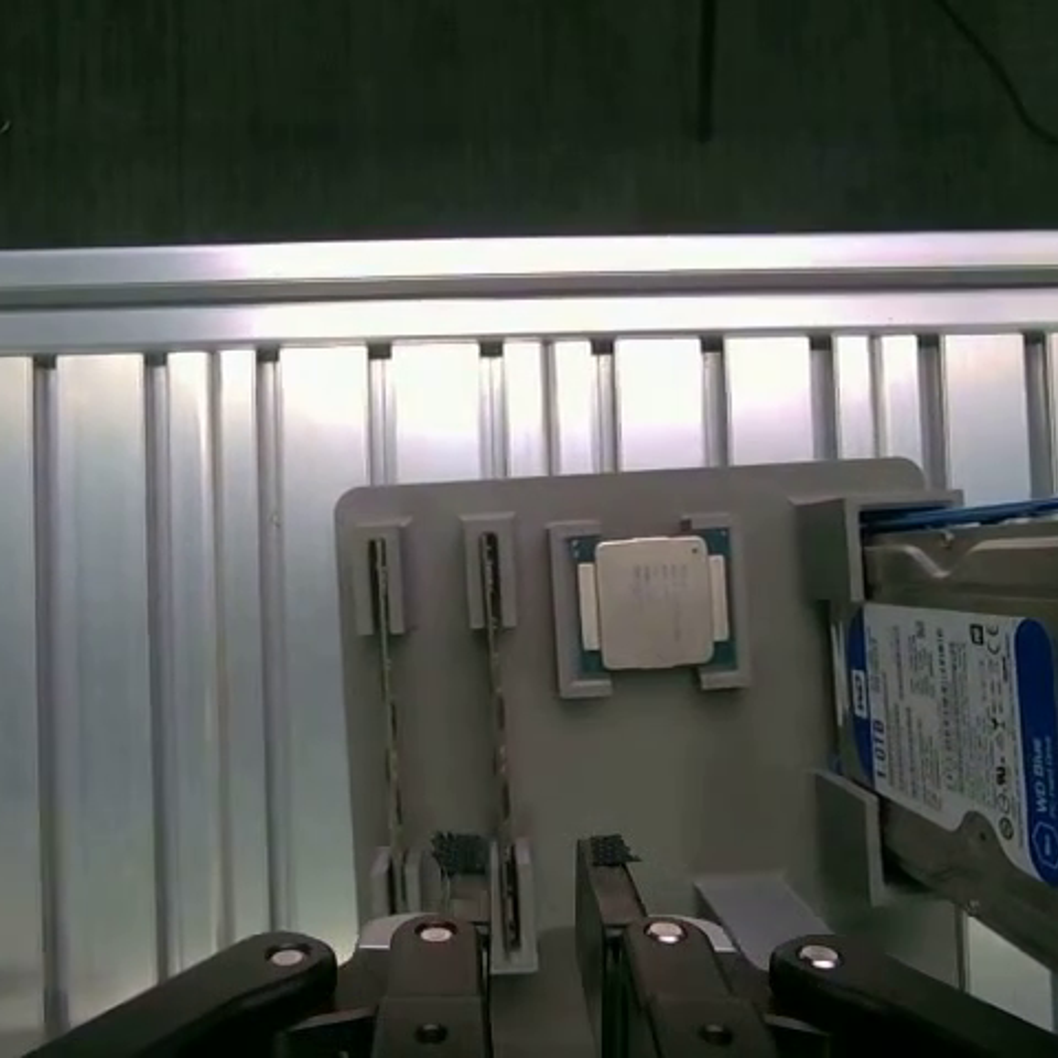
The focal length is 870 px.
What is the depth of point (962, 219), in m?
1.216
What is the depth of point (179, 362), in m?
0.312
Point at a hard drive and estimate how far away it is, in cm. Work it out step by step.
Pixel: (1019, 651)
Endpoints: (1017, 523), (1017, 944)
Size in pixels = 944 - 523 = 421 px
Real size ≈ 9.9 cm
Distance from the camera = focal length × real size / size in pixels = 870 × 9.9 / 421 = 20.5 cm
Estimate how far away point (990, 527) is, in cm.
20.8
